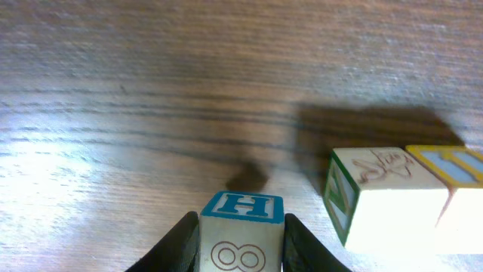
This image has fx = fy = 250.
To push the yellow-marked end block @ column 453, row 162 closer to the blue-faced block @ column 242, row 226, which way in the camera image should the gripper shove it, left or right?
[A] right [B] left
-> [B]
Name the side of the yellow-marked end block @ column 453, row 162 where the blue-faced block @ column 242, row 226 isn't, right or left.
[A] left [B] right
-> [B]
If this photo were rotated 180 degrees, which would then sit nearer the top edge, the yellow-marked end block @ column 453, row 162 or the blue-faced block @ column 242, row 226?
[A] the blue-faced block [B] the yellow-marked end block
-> [A]
